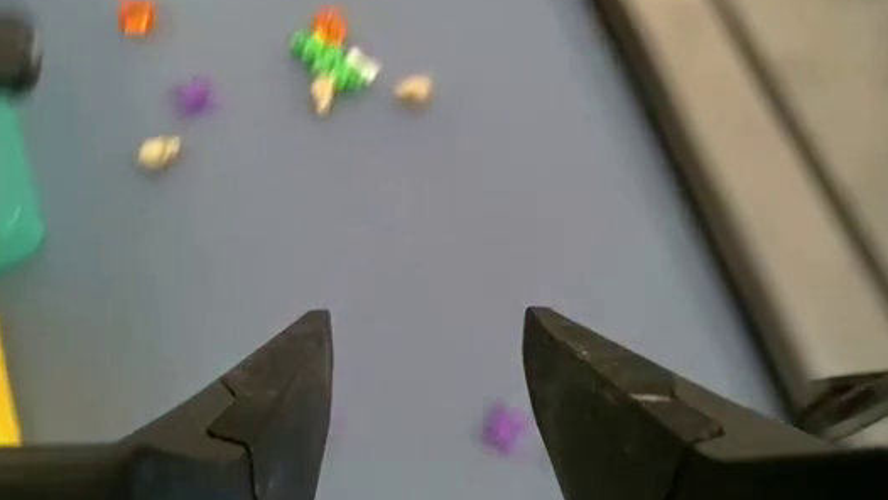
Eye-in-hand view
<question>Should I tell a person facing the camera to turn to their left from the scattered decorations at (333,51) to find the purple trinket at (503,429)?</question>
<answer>Yes</answer>
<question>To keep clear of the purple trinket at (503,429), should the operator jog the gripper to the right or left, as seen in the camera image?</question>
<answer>Left</answer>
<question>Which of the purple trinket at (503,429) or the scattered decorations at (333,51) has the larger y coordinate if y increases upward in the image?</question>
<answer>The scattered decorations</answer>
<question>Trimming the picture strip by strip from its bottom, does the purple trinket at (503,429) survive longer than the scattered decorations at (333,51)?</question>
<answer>No</answer>
